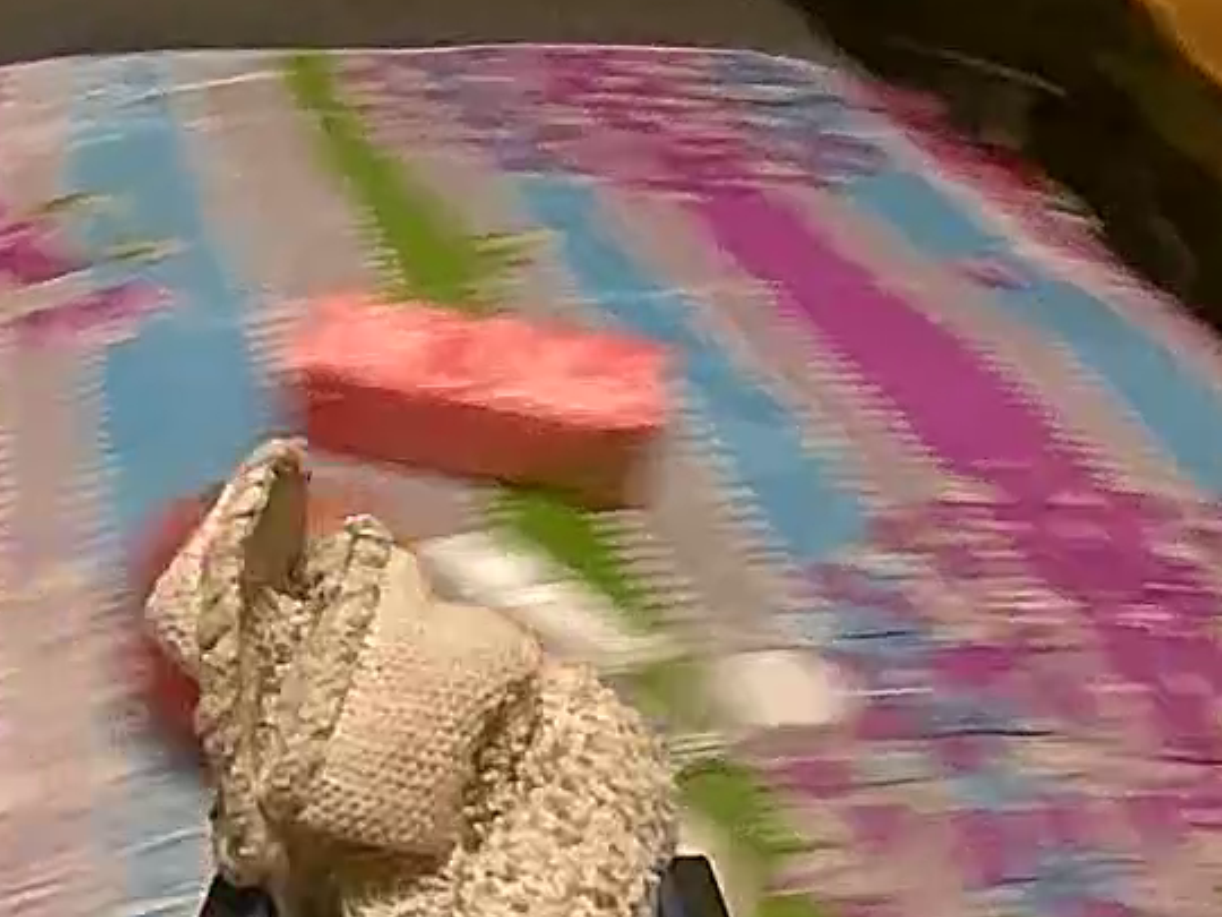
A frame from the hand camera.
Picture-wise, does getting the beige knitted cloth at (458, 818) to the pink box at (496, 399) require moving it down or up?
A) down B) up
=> B
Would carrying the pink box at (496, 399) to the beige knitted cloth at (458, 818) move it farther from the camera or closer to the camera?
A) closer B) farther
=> A
